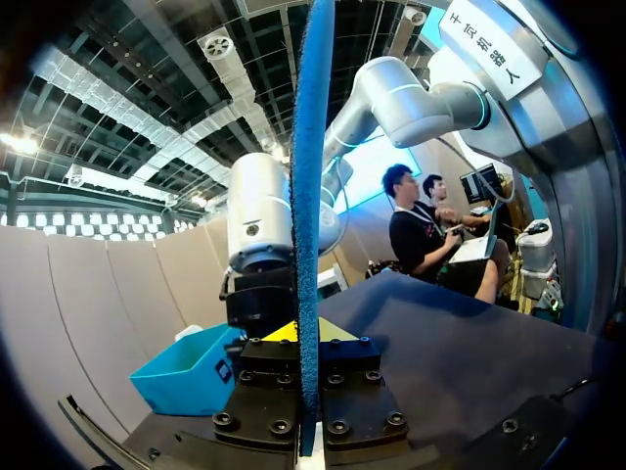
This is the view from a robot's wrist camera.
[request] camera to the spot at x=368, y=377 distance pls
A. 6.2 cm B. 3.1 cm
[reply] A. 6.2 cm
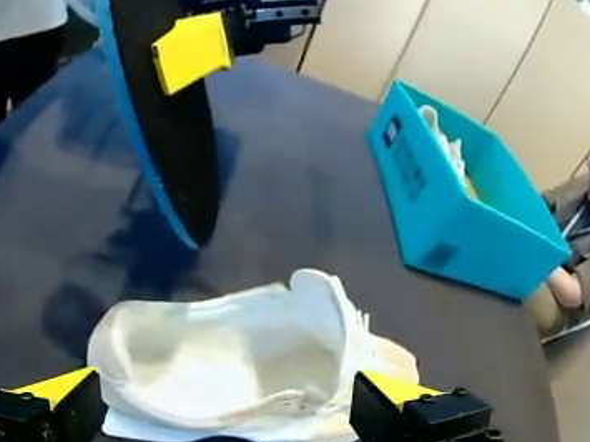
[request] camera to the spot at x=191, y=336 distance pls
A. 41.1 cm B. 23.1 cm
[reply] B. 23.1 cm
